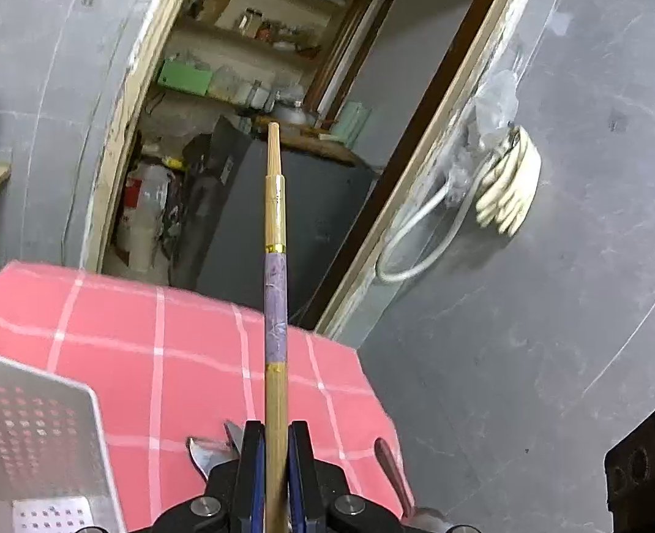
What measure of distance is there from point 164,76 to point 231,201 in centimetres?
91.7

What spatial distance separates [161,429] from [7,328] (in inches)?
7.49

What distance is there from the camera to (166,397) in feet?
1.05

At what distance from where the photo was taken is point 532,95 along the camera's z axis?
81.6cm

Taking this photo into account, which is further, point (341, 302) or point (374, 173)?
point (374, 173)

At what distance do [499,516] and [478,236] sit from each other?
65.1 centimetres

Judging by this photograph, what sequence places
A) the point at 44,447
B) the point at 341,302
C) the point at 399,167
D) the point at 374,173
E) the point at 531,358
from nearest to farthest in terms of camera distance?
1. the point at 44,447
2. the point at 531,358
3. the point at 399,167
4. the point at 341,302
5. the point at 374,173

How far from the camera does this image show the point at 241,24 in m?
1.67

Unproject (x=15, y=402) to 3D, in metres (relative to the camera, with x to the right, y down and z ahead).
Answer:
(-0.158, 0.062, 0.134)

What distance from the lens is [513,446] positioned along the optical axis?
65.5 cm

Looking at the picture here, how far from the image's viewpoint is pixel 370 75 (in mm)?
1650

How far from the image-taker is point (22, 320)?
0.29 metres

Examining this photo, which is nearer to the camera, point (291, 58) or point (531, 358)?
point (531, 358)

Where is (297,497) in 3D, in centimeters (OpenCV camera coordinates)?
(-0.6, 5.4, 7.7)

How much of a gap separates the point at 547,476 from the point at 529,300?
366 millimetres

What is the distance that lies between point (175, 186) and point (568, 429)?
1.79 metres

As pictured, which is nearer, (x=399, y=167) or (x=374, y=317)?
(x=399, y=167)

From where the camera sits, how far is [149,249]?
171.3cm

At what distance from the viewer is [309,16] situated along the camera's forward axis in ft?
5.92

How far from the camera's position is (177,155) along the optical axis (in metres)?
1.92

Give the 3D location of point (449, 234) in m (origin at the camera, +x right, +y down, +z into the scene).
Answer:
(0.307, -0.088, 0.916)

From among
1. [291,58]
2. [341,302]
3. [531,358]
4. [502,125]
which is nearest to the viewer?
[531,358]

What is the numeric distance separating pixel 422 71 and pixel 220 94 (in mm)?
1057
